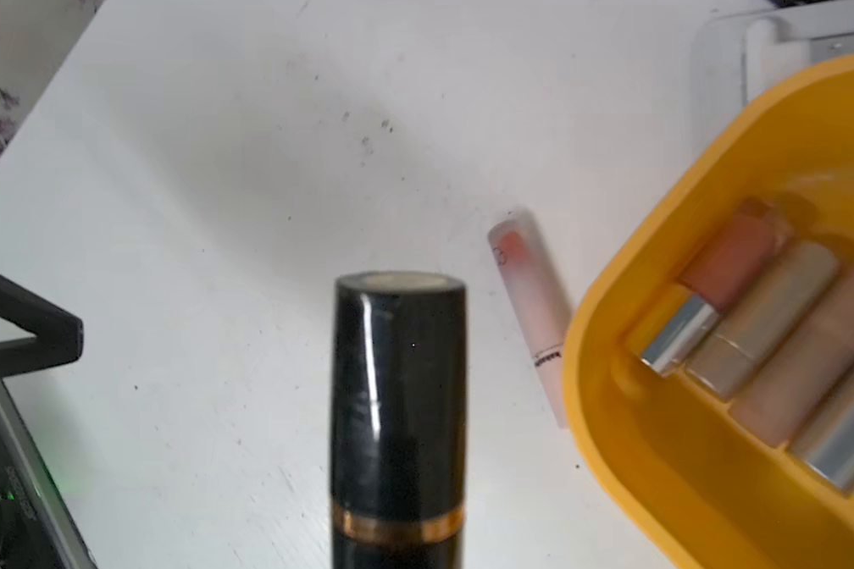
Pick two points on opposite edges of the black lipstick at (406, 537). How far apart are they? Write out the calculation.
Physical size ≈ 1.8 cm
Edges: (331, 537), (462, 538)
Size in the image = √((462 − 331)² + (538 − 537)²) = 131 px
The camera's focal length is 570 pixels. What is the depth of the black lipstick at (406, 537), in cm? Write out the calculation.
Depth = focal length × physical size / size in the image = 570 × 1.8 / 131 = 7.8 cm
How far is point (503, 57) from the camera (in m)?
0.304
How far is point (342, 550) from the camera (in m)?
0.080
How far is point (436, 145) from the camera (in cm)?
30.9
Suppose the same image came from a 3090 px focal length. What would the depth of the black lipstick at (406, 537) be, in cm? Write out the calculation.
Depth = focal length × physical size / size in the image = 3090 × 1.8 / 131 = 42.5 cm
